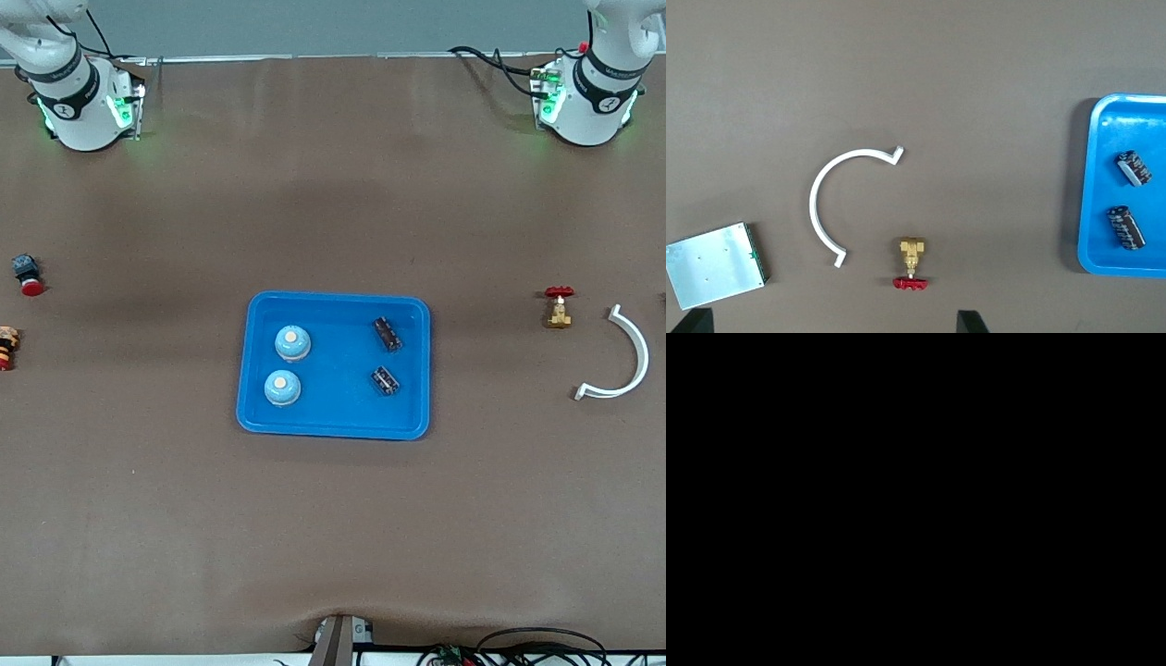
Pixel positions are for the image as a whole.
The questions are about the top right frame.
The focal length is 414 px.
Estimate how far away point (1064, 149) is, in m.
0.614
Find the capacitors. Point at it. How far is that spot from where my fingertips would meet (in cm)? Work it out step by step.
Where the fingertips would meet: pixel (834, 332), depth: about 16.4 cm
Capacitors: pixel (1125, 226), depth: about 59.2 cm
Forward = object depth - fingertip depth = 59.2 - 16.4 = 42.8 cm
Right of the fingertips: about 39.4 cm
Down from the fingertips: about 1.0 cm
Distance = sqrt(forward^2 + right^2 + down^2) = sqrt(42.8^2 + 39.4^2 + 1.0^2) = 58.2 cm
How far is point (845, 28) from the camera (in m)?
0.600
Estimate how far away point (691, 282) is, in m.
0.595
